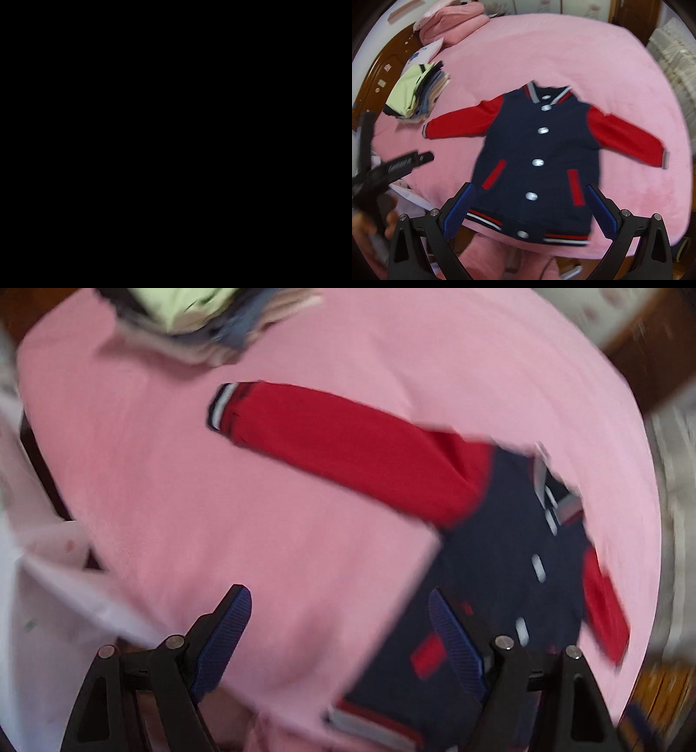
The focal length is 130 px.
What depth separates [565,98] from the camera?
422 mm

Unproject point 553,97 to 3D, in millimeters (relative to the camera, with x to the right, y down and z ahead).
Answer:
(98, -167, 427)

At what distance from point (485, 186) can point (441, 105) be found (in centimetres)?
49.8

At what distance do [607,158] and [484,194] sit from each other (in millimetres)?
386

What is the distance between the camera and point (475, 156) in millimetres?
409

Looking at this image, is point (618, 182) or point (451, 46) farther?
point (451, 46)

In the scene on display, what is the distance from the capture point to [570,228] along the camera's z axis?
0.952 feet

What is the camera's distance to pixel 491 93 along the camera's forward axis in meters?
0.507

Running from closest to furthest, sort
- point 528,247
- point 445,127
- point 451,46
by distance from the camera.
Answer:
point 528,247 → point 445,127 → point 451,46

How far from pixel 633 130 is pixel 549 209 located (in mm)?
392

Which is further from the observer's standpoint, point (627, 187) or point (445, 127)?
point (445, 127)

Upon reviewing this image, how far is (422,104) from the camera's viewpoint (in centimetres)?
50.5

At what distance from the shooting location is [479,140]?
436mm

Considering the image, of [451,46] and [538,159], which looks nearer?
[538,159]

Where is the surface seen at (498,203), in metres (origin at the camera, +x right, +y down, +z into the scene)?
(-0.074, 0.159, 0.333)

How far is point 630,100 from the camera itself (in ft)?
1.391

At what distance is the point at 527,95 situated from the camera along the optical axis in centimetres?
44.3

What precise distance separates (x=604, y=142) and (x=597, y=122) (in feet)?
0.223

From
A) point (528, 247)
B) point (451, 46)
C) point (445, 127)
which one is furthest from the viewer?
point (451, 46)

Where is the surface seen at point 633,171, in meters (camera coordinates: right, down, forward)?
(0.372, 0.089, 0.332)

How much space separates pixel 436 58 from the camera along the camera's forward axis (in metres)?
0.878

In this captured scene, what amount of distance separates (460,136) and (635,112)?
720mm
